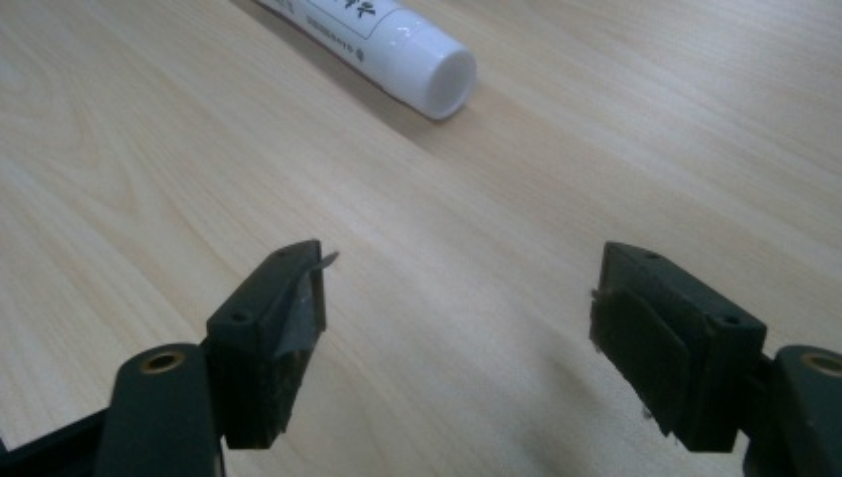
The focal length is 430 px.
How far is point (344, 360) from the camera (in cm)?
12.7
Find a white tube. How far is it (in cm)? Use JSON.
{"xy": [382, 36], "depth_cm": 15.5}
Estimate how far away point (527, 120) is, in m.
0.171
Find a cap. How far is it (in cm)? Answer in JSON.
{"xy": [431, 72], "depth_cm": 14.9}
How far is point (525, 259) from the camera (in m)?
0.141
